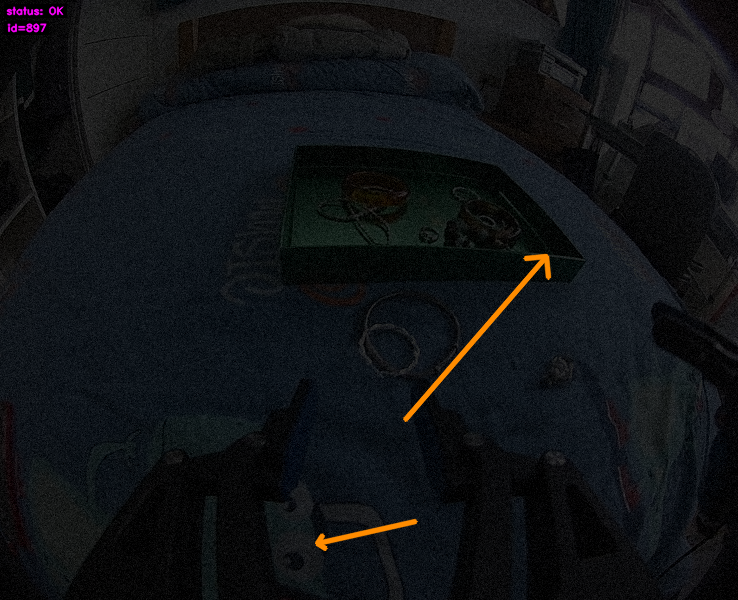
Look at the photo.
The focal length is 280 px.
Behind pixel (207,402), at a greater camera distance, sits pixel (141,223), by 3.9 inches.
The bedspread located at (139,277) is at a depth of 7.7 inches.
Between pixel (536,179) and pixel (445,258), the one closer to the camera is pixel (445,258).
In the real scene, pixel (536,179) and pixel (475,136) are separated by 9.8 inches, point to point.
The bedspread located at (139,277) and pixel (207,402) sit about 5.8 inches from each other.
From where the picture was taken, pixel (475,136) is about 24.6 inches away.
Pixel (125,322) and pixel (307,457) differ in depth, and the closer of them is pixel (307,457).
